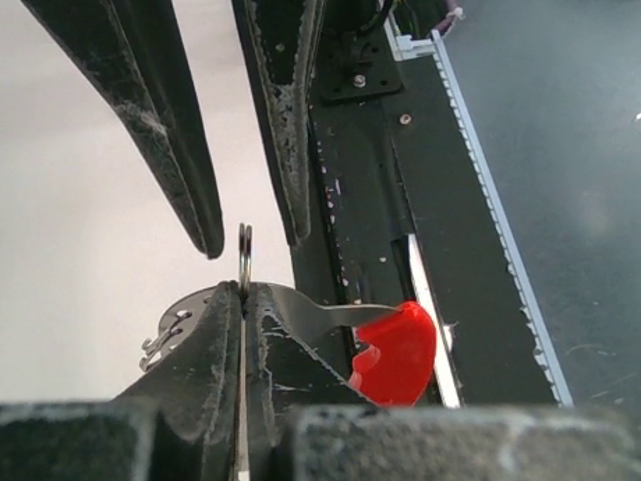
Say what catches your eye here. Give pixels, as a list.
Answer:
- keyring (176, 328)

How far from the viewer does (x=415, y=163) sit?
48.8 cm

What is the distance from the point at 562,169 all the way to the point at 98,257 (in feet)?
1.207

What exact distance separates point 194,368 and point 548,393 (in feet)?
1.186

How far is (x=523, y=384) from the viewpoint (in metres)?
0.406

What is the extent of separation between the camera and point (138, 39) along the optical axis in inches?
3.56

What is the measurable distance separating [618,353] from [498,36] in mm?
295

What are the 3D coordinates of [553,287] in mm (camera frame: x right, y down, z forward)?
(160, 33, 438)

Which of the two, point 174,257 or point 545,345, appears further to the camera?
point 174,257

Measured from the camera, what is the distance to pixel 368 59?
53.5cm

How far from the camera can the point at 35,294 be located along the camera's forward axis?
438 millimetres

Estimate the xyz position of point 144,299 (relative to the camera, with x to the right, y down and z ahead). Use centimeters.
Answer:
(-13.3, 4.4, 43.8)

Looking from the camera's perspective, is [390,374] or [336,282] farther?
[336,282]

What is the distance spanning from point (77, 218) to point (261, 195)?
0.152m

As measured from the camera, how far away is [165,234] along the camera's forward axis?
0.463m

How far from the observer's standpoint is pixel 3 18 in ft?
1.915

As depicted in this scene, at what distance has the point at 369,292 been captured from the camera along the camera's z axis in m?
0.438

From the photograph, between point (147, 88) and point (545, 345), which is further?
point (545, 345)
